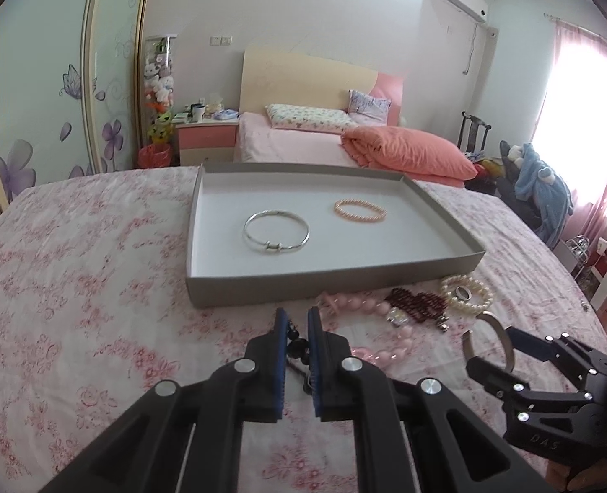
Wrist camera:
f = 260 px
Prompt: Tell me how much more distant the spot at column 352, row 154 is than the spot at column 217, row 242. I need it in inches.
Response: 46.6 inches

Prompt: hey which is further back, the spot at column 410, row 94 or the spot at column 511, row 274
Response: the spot at column 410, row 94

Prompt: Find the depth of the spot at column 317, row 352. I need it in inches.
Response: 3.2 inches

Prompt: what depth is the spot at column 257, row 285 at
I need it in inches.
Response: 7.2 inches

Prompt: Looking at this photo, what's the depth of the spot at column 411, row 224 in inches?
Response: 13.5 inches

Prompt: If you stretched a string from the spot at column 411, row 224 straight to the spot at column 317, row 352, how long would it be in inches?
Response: 12.1 inches

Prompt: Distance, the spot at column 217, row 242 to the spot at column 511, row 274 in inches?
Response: 16.2 inches

